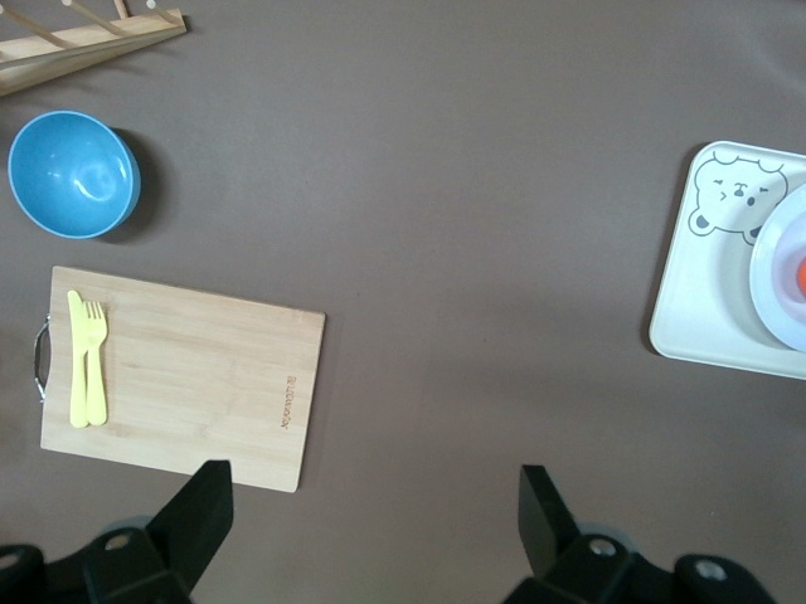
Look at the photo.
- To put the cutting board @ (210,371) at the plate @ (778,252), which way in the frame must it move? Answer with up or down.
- Up
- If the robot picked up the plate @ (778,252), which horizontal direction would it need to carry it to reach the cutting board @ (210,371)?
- Left
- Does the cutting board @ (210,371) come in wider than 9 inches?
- Yes
